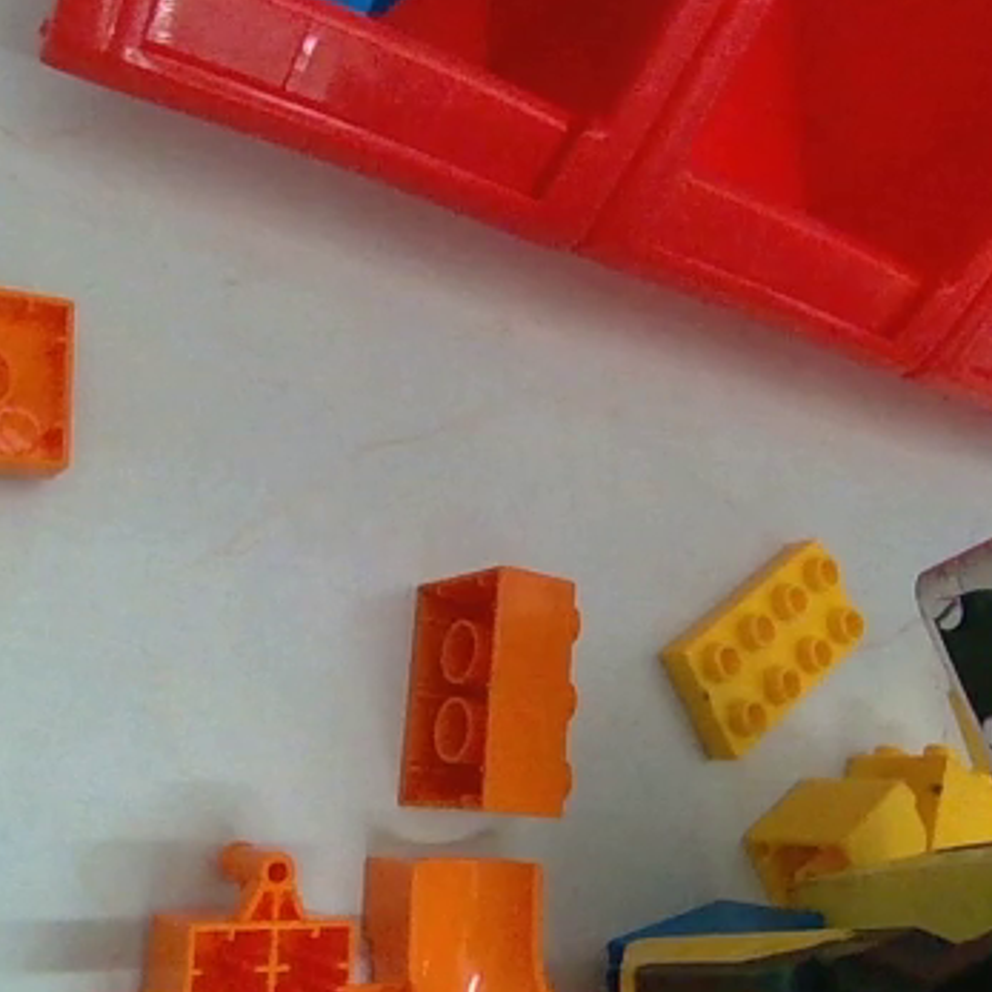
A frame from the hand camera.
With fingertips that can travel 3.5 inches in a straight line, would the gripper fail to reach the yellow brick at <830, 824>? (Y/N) Y.
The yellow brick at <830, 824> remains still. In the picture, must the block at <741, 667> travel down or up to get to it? down
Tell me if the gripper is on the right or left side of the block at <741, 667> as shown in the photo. left
